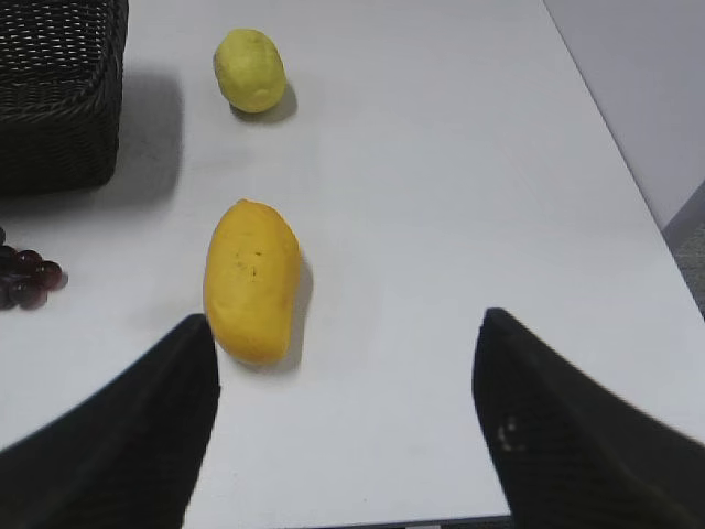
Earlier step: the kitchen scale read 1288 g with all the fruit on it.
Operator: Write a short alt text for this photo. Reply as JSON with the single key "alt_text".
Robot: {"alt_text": "Two dark gripper fingers over a white table with a yellow fruit, a yellow-green fruit, some dark red grapes and part of a black basket."}
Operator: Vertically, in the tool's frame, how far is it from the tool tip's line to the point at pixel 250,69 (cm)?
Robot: up 2.1
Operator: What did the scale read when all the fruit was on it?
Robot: 1288 g
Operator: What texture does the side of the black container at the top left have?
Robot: It has a woven, basket-like texture.
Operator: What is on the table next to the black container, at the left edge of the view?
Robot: A small bunch of dark red grapes is next to it.
